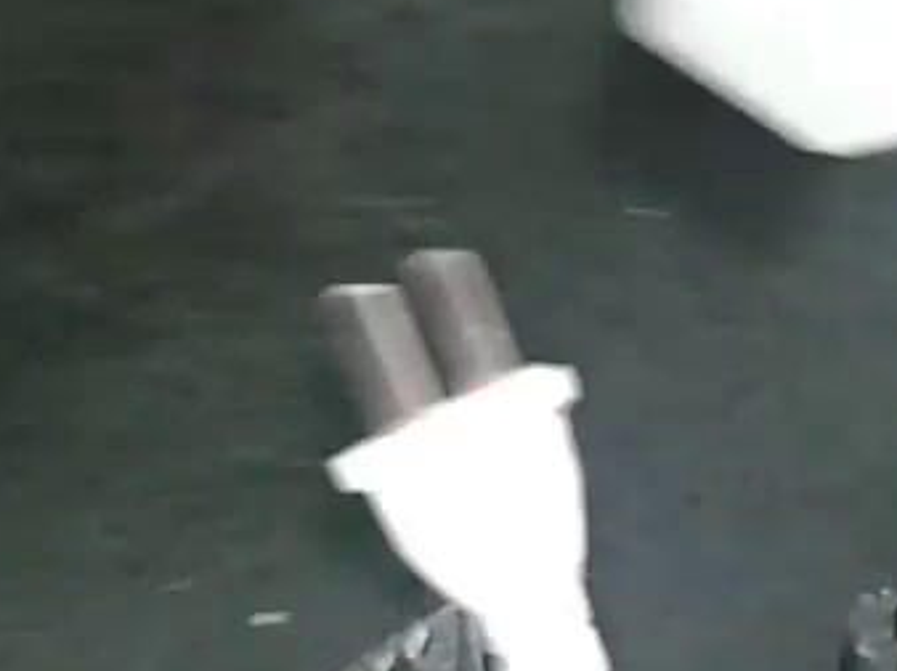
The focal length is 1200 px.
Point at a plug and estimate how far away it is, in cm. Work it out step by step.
Location: (468, 468)
Edges: (375, 509), (581, 485)
Span in pixels = √((581 − 375)² + (509 − 485)²) = 207 px
Physical span ≈ 2.1 cm
Depth = focal length × physical span ÷ span in pixels = 1200 × 2.1 ÷ 207 = 12.2 cm
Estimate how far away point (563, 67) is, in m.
0.126
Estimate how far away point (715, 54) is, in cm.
11.8
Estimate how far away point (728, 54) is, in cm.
11.6
